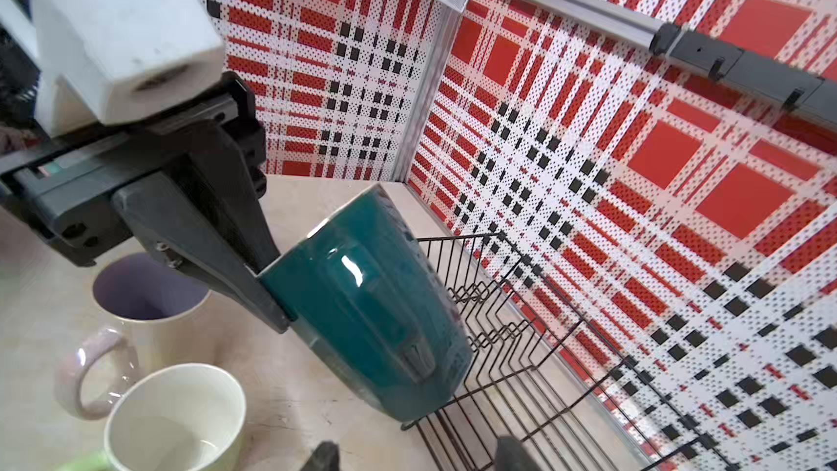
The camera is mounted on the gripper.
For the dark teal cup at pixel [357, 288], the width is 7.2 centimetres.
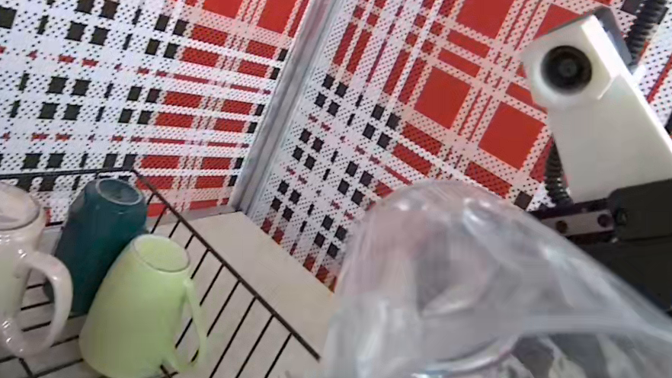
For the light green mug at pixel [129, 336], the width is 10.1 centimetres.
